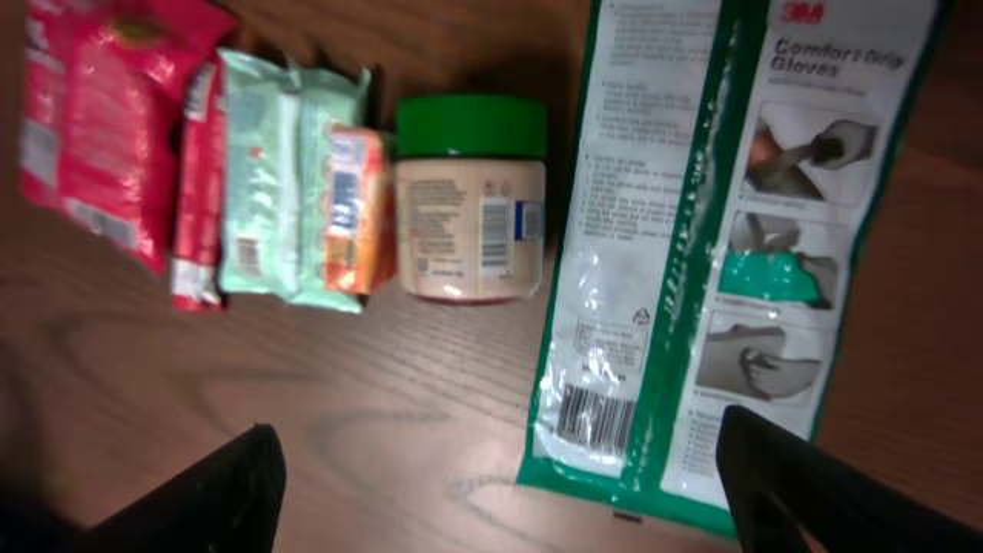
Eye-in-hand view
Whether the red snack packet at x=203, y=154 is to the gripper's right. Nope.
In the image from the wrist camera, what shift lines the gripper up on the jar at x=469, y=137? 0.3 in to the left, 1.5 in up.
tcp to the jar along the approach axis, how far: 5.0 in.
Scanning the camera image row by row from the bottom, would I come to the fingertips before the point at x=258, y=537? Nope.
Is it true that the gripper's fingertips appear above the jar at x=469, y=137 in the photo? Nope.
